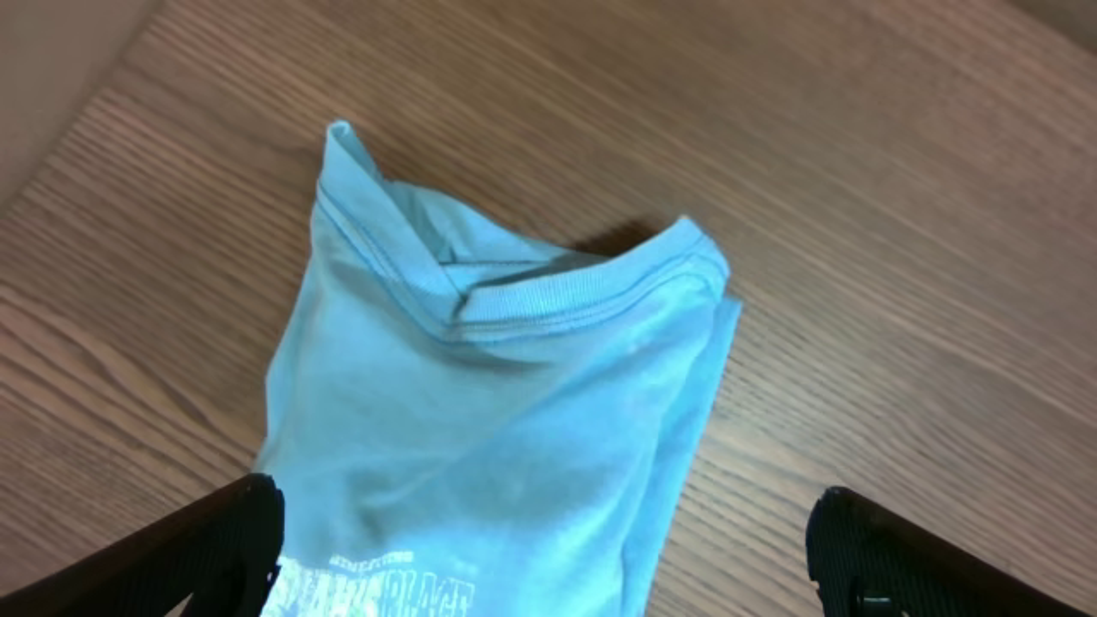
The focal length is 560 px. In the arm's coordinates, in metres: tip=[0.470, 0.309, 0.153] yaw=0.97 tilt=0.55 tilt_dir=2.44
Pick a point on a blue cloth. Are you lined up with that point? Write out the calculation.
Blue cloth: at (497, 367)
Where the gripper would land: (527, 425)
Offset right in the picture ≈ -0.012 m
Offset up in the picture ≈ 0.022 m
Picture right, in the arm's axes = (cos(yaw), sin(yaw)) = (cos(0.97), sin(0.97)) = (0.565, 0.825)
Picture up, in the arm's axes = (-sin(yaw), cos(yaw)) = (-0.825, 0.565)
Move = offset right × picture right + offset up × picture up = -0.012 × (0.565, 0.825) + 0.022 × (-0.825, 0.565) = (-0.025, 0.003) m
Target = tip + move = (0.470, 0.309) + (-0.025, 0.003) = (0.445, 0.312) m
Distance to move = √((-0.025)² + 0.003²) = 0.025 m
Lined up (within 0.02 m)? 0.025 ≥ 0.02, so no
